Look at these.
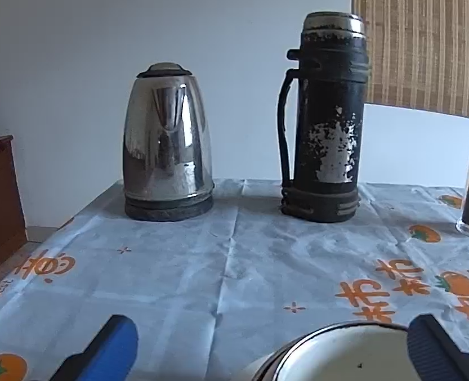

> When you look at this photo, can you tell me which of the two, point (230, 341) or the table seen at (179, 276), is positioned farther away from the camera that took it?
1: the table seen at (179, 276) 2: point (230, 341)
1
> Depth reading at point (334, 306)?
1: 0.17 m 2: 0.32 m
2
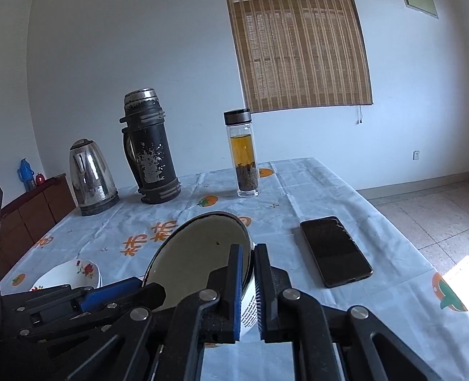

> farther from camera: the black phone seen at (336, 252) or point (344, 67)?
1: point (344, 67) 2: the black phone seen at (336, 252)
1
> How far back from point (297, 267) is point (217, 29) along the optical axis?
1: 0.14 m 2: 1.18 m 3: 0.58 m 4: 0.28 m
2
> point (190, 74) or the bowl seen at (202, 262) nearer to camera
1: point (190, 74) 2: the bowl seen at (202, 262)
2
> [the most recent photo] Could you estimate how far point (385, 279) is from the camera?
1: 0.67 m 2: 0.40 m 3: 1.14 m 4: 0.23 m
4
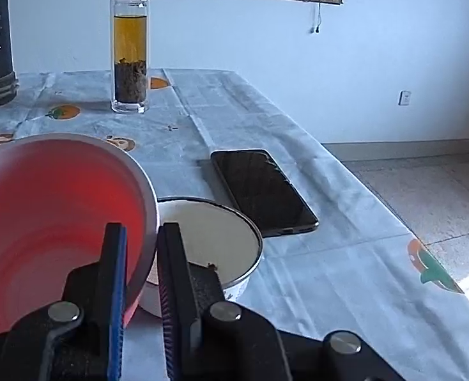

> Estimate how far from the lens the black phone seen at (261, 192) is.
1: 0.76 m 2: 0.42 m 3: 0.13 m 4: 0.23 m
2
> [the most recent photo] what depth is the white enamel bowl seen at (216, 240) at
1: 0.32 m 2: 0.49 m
1
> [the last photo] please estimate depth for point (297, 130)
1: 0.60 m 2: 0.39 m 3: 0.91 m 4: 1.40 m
1
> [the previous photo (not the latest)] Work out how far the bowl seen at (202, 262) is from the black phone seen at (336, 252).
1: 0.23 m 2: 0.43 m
1
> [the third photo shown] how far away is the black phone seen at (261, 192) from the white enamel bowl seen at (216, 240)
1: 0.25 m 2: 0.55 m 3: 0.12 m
3
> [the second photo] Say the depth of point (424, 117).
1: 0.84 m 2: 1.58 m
2
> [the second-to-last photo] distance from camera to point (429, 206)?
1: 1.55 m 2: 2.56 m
1
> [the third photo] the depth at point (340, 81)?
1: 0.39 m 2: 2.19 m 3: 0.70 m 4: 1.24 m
2
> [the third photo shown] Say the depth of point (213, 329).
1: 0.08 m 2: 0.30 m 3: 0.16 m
1
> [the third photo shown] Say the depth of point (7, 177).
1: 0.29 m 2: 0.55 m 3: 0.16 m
3
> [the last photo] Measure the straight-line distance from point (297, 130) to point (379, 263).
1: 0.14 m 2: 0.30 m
2
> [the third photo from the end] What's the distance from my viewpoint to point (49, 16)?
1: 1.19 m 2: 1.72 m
2
